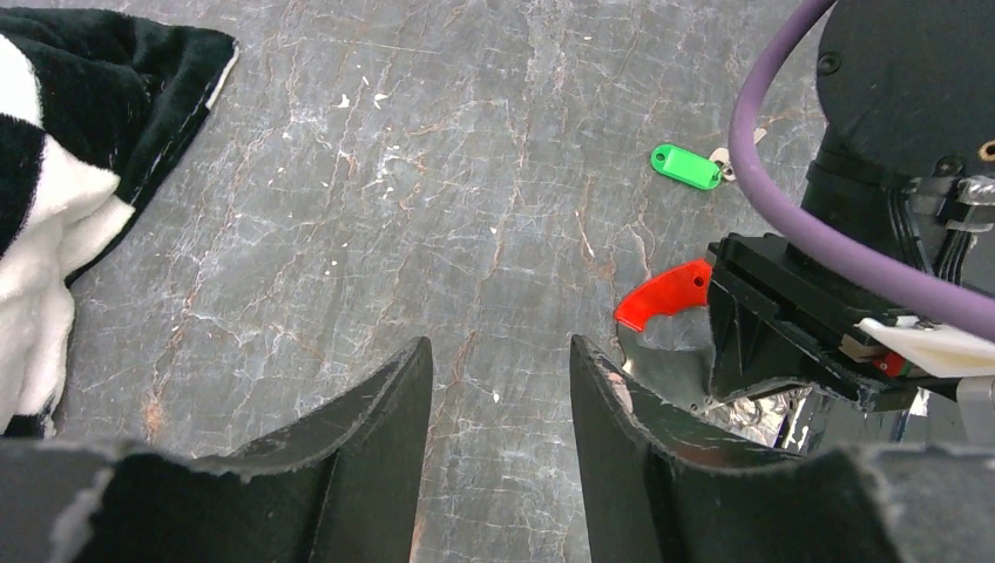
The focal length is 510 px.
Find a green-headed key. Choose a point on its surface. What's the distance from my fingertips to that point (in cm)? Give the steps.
Where the fingertips would meet: at (498, 346), depth ≈ 14.9 cm
Green-headed key: at (685, 167), depth ≈ 33.9 cm
Forward = object depth − fingertip depth = 33.9 − 14.9 = 19.0 cm
Right of the fingertips ≈ 12.3 cm
Down from the fingertips ≈ -9.6 cm
Distance = √(forward² + right² + down²) = √(19.0² + 12.3² + (-9.6)²) = 24.6 cm
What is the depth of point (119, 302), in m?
0.310
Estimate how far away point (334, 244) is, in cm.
32.5
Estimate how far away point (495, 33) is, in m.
0.373
